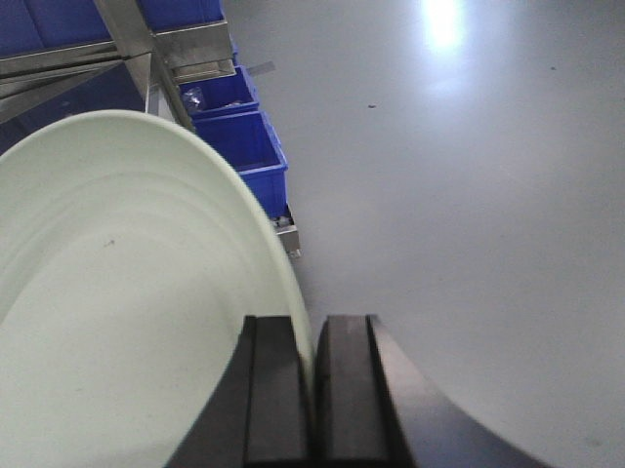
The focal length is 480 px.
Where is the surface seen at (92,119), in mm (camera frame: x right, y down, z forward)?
(-76, -34, 168)

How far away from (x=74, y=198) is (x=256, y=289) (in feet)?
0.292

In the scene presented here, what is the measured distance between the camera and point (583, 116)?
74.44 inches

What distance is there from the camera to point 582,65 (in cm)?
222.0

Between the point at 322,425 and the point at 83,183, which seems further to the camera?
the point at 83,183

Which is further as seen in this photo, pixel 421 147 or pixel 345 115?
pixel 345 115

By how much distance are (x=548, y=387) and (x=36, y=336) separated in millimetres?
1193

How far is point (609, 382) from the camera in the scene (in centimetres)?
110.8

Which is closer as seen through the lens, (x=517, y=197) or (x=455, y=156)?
(x=517, y=197)

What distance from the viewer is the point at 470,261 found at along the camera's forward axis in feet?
4.630

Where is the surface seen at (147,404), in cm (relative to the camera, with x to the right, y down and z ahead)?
(-5.4, 6.1, 16.0)

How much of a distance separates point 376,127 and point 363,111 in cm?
16.4

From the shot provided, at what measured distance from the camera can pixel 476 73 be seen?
91.66 inches

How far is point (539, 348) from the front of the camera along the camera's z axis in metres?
1.187

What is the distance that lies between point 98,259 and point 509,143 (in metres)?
1.857

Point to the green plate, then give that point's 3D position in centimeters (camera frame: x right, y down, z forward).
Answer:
(117,293), at (-6.8, 2.7, 17.1)

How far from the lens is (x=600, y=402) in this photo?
1.084m

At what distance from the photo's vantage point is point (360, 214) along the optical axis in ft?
5.364
